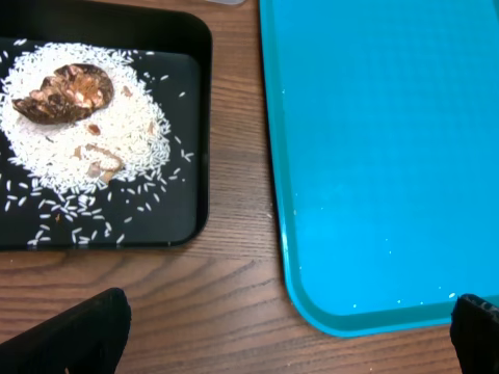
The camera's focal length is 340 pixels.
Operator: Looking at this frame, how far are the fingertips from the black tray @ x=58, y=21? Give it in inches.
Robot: 11.5
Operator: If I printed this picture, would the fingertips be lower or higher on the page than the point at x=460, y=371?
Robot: higher
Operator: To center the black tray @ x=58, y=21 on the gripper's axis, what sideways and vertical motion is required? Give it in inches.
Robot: left 7.1 and up 2.9
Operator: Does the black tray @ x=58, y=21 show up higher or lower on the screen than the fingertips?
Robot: higher
